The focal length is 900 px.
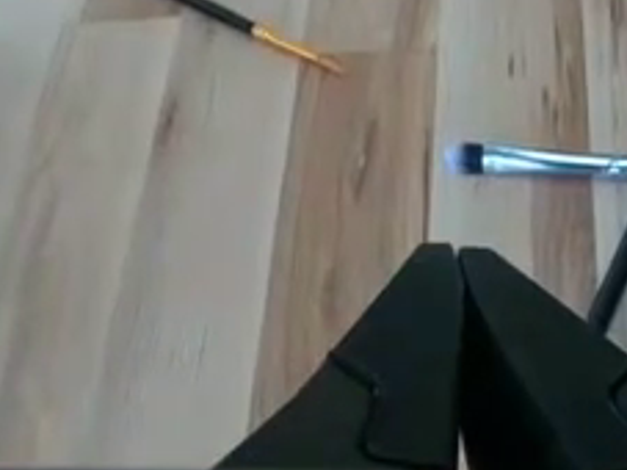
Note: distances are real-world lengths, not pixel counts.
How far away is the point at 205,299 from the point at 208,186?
0.119 feet

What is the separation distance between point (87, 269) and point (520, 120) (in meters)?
0.132

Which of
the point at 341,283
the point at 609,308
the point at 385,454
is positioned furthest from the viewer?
the point at 341,283

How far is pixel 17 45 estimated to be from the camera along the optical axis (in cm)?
31.3

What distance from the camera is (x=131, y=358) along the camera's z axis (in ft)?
0.818

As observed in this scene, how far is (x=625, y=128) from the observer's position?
24.4 centimetres

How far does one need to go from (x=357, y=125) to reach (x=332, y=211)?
0.095 ft

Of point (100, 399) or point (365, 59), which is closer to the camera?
point (100, 399)

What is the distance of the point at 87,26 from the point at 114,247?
0.294 feet

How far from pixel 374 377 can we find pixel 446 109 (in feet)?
0.647

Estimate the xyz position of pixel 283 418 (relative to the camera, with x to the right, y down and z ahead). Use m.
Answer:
(-0.002, 0.013, 0.067)

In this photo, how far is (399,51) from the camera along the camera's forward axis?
274 millimetres

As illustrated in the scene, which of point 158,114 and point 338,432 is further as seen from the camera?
point 158,114

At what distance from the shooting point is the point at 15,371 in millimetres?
256

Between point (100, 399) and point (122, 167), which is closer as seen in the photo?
point (100, 399)

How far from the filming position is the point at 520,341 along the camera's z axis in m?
0.079

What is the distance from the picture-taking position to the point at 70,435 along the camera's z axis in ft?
0.800

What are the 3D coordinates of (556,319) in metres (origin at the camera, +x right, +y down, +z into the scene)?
(0.023, 0.008, 0.083)

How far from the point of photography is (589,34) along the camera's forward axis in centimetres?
26.0

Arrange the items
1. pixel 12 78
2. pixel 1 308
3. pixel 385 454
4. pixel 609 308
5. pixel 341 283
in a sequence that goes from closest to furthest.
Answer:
pixel 385 454 → pixel 609 308 → pixel 341 283 → pixel 1 308 → pixel 12 78

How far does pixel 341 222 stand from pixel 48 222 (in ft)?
0.297

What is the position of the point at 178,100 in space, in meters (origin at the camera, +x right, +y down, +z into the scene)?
(-0.043, -0.043, 0.285)

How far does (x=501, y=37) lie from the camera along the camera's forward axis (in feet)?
0.877
